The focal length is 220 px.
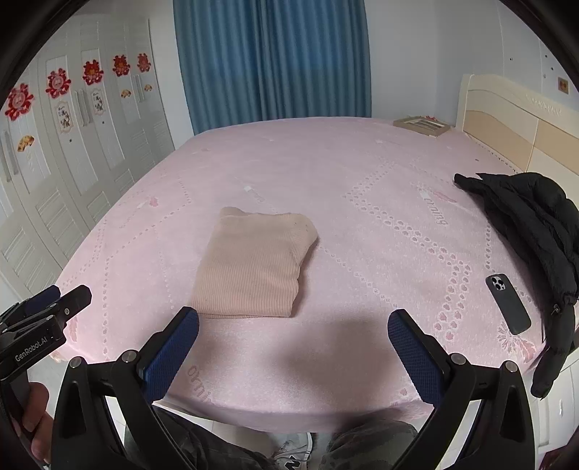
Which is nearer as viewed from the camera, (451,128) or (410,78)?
(451,128)

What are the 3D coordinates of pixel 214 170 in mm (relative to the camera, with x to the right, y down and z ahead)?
(-327, -311, 837)

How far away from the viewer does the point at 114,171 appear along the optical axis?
4.476 ft

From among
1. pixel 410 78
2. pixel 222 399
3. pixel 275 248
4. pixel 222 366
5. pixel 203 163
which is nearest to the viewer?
pixel 222 399

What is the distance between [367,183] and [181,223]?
0.57 metres

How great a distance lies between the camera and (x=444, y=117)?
1599mm

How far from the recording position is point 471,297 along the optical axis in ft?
1.04

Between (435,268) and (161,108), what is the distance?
284.5 cm

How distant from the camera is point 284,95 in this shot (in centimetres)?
178.9

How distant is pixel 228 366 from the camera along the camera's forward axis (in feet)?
0.93

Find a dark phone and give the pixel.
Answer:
[508, 303]

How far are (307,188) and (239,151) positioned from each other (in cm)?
54.0

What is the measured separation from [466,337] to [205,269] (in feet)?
1.53

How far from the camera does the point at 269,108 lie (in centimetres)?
189.1

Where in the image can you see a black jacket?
(525, 220)

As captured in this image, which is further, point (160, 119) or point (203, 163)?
point (160, 119)

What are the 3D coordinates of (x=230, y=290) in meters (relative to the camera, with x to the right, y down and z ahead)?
(-0.101, 0.070, 0.337)

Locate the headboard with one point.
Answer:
(518,119)

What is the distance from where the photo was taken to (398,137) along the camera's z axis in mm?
1026

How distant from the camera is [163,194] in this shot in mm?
744
